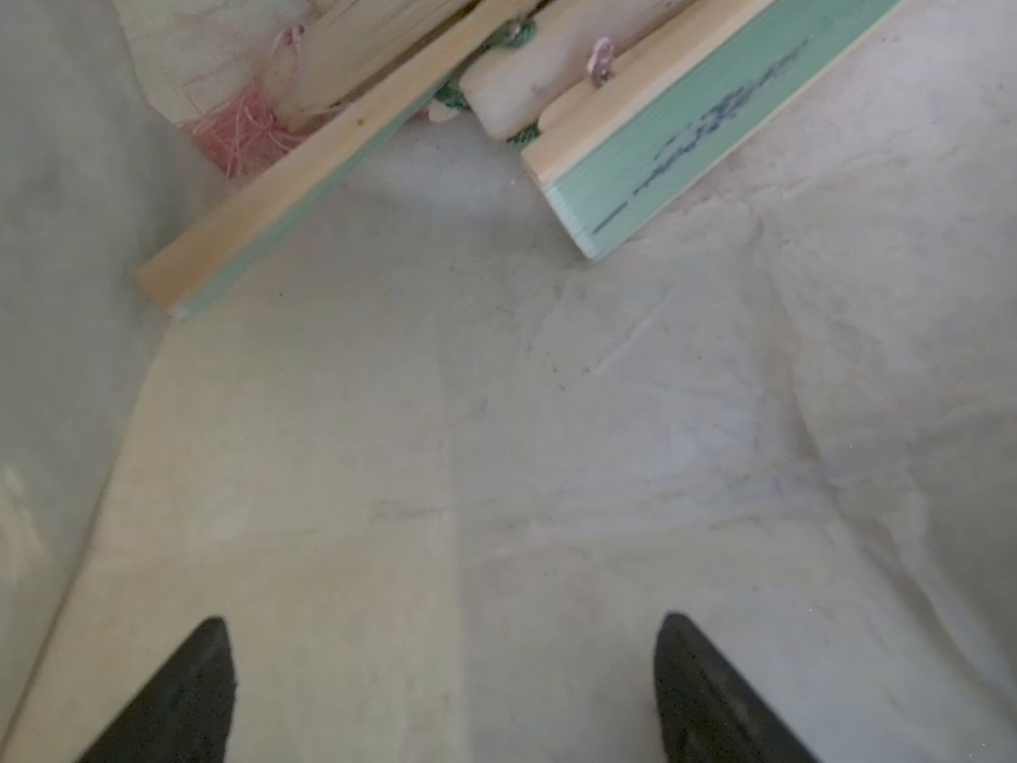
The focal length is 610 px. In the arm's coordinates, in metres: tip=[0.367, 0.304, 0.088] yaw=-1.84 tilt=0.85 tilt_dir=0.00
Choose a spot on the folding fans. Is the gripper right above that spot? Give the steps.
Folding fans: at (605, 9)
Going straight down, the gripper lands at: (499, 610)
Gap right in the picture ≈ 0.039 m
Gap up in the picture ≈ 0.134 m
Picture right, in the arm's axes = (cos(yaw), sin(yaw)) = (cos(-1.84), sin(-1.84)) = (-0.266, -0.964)
Picture up, in the arm's axes = (-sin(yaw), cos(yaw)) = (0.964, -0.266)
Move = gap right × picture right + gap up × picture up = 0.039 × (-0.266, -0.964) + 0.134 × (0.964, -0.266) = (0.119, -0.073) m
Goal = tip + move = (0.367, 0.304) + (0.119, -0.073) = (0.486, 0.231) m
Length of the move = √(0.119² + (-0.073)²) = 0.140 m
Lined up (within 0.02 m)? 0.140 ≥ 0.02, so no
